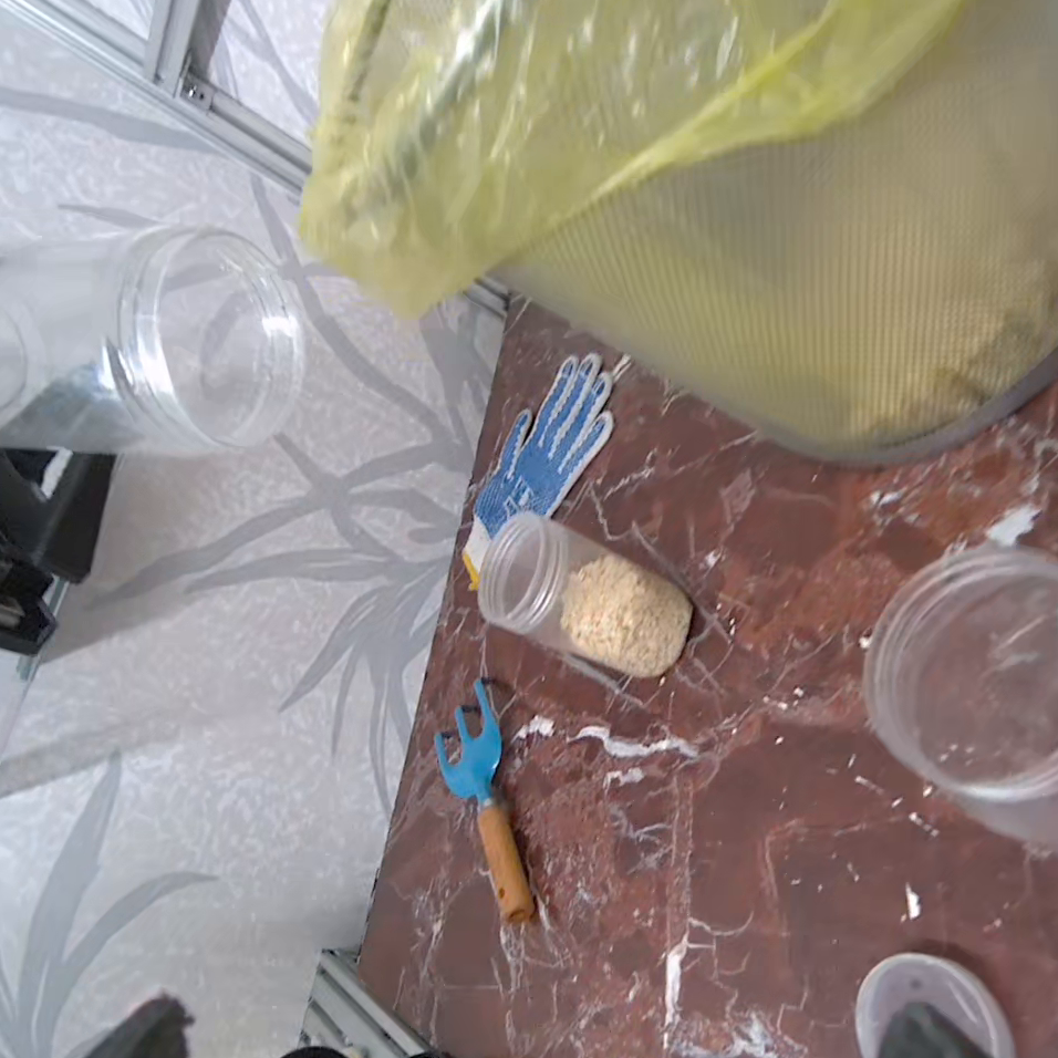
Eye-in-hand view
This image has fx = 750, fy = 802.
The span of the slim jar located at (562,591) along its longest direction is 12.9 cm.
